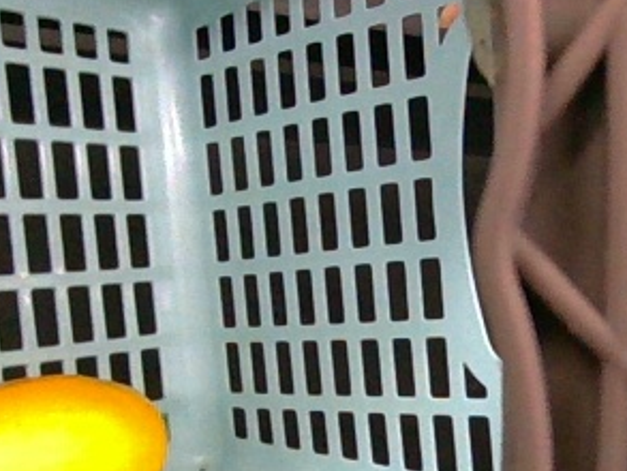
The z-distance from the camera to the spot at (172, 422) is 33.8 centimeters.
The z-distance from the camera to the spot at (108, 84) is 34.5 centimeters.
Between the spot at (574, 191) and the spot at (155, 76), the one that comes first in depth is the spot at (574, 191).
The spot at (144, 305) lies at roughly 34.6 centimeters from the camera.
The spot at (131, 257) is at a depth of 34.8 centimeters.
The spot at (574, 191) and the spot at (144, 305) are 29.4 centimeters apart.
